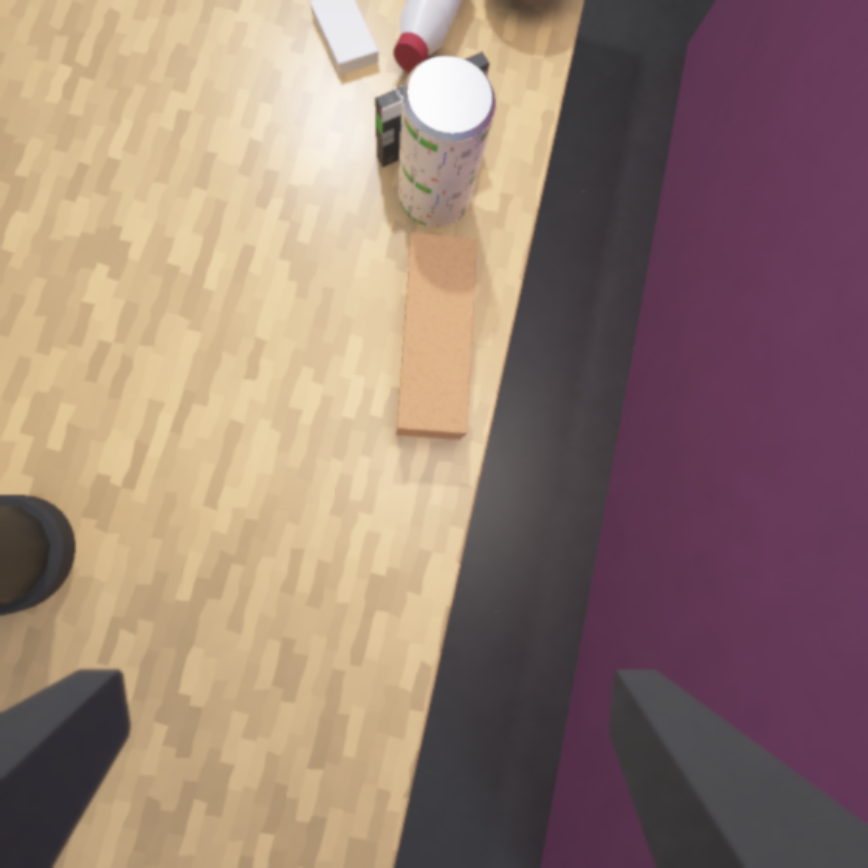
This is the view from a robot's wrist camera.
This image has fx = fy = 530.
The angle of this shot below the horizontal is 80°.
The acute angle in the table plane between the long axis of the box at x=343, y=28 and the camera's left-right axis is 66°.
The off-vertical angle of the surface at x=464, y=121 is 89°.
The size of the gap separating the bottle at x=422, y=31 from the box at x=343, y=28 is 1.6 centimetres.
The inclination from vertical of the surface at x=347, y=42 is 90°.
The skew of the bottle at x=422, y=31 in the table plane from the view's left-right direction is 69°.
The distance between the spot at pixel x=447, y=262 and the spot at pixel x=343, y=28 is 25.5 centimetres.
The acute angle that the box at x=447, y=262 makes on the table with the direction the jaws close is 87°.
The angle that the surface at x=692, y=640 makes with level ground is 90°.
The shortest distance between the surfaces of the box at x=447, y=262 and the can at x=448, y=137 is 2.6 centimetres.
